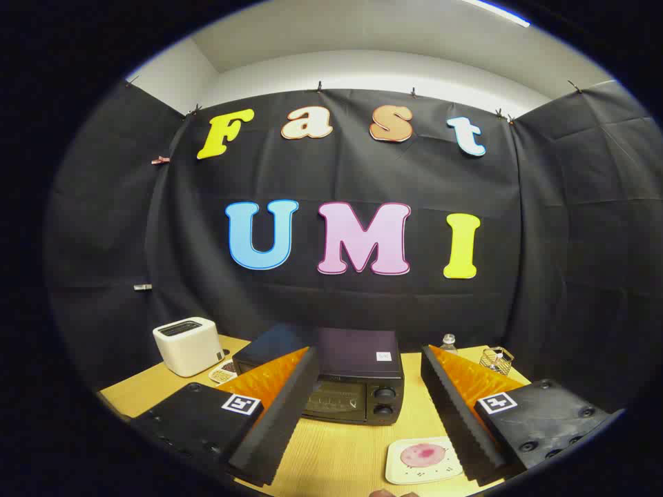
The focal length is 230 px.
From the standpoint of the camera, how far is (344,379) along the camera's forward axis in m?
0.310

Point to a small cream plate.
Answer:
(405,469)

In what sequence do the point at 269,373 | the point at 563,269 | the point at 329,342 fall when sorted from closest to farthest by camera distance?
the point at 269,373, the point at 329,342, the point at 563,269

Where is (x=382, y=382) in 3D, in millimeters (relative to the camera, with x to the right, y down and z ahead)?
(74, 247, 298)

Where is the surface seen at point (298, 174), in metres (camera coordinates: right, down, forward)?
(-0.147, -0.347, 0.889)

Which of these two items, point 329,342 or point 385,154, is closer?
point 329,342

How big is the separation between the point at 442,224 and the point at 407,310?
0.424 meters

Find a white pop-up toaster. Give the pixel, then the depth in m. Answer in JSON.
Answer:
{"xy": [187, 345], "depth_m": 0.467}

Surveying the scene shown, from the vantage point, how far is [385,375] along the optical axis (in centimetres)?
30.4

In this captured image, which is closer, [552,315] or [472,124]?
[552,315]

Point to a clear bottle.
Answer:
[449, 342]

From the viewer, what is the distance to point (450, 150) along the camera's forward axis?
839 mm

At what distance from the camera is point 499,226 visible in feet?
2.641

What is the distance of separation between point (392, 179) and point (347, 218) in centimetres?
26.4

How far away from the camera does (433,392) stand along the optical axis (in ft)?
0.298

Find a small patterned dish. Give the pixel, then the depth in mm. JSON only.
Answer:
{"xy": [222, 374], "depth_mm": 485}

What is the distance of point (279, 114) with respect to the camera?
0.916 m

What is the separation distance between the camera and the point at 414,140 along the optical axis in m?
0.853

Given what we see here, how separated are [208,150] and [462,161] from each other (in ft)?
4.095

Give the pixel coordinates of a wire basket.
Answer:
(496, 359)

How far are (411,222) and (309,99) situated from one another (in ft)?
2.896

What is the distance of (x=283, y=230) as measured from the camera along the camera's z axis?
0.878 metres

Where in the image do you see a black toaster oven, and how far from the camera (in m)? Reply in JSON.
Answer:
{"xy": [353, 386], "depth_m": 0.308}
